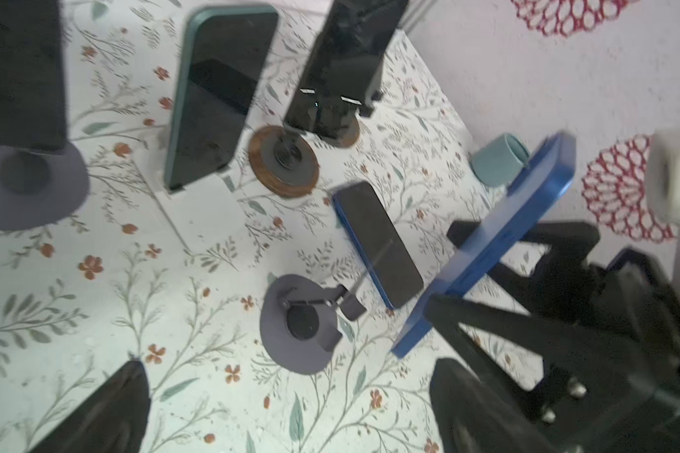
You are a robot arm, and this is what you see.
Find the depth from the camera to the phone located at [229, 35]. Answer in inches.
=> 7.8 in
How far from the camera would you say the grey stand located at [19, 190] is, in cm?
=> 25.1 cm
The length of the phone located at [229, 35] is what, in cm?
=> 14.6 cm
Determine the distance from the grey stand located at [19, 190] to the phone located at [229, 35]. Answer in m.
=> 0.198 m
